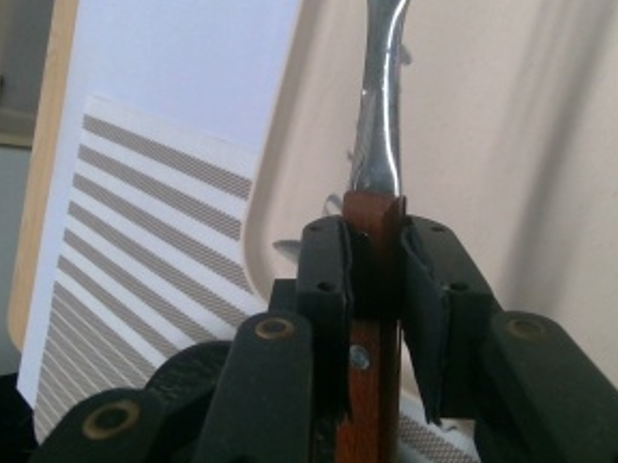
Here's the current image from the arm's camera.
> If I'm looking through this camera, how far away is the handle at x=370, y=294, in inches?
Looks like 3.7 in.
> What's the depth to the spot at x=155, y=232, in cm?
That's 30.1 cm.
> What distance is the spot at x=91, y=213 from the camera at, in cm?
I'd say 35.1 cm.
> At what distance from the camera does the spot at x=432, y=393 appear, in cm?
The spot at x=432, y=393 sits about 7.7 cm away.
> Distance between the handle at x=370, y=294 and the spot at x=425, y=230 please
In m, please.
Roughly 0.017 m in a straight line.
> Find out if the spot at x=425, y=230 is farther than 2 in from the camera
yes
